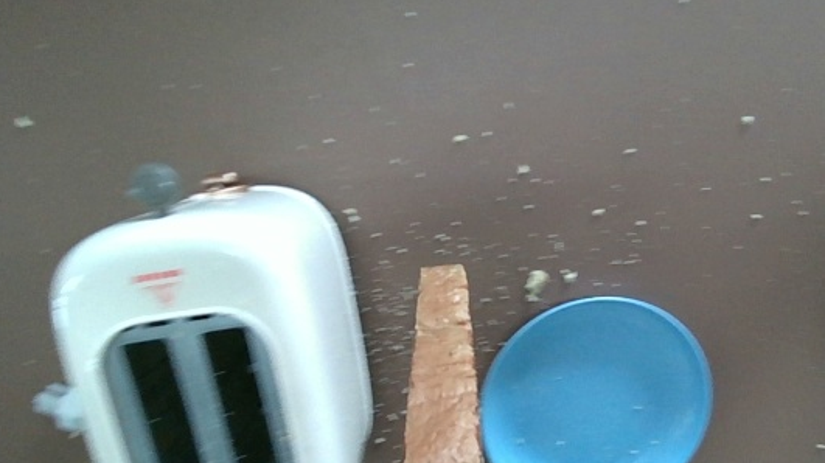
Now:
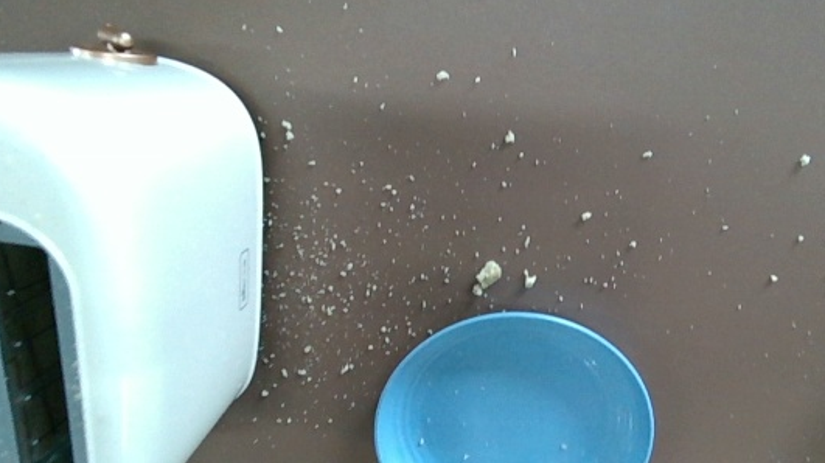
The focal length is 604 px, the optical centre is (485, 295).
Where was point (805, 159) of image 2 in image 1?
[747, 119]
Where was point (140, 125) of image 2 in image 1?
[279, 225]
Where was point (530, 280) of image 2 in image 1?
[569, 276]
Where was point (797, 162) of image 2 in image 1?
[742, 123]
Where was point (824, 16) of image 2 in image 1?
[722, 14]
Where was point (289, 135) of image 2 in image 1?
[354, 219]
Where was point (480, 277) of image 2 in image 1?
[530, 285]
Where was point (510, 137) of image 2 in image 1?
[521, 170]
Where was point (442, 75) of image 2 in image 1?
[456, 138]
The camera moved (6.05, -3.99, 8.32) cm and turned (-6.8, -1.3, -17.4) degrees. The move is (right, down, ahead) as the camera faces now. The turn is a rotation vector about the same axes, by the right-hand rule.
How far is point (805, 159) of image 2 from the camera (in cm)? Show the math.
Same point in image 1: (747, 119)
Lens distortion: small
Without the rotation = (747, 119) rotated by (6.8, 1.3, 17.4) degrees = (827, 131)
Disparity in y = 131 − 159 = -28 px
Pixels from centre = 131 − 295 = -164 px
Depth = (focal length × move down − pixels from centre × move ahead) ÷ disparity = (604 × (-3.99) − (-164) × 8.32) ÷ (-28) = (-2409.96 − (-1364.48)) ÷ (-28) = -1045.48 ÷ (-28) = 37.3 cm
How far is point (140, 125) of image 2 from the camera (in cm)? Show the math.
Same point in image 1: (279, 225)
Lens distortion: small
Without the rotation = (279, 225) rotated by (6.8, 1.3, 17.4) degrees = (330, 95)
Disparity in x = 330 − 140 = 190 px
Pixels from centre = 330 − 485 = -155 px
Depth = (focal length × move right − pixels from centre × move ahead) ÷ disparity = (604 × 6.05 − (-155) × 8.32) ÷ 190 = (3654.2 − (-1289.6)) ÷ 190 = 4943.8 ÷ 190 = 26.0 cm
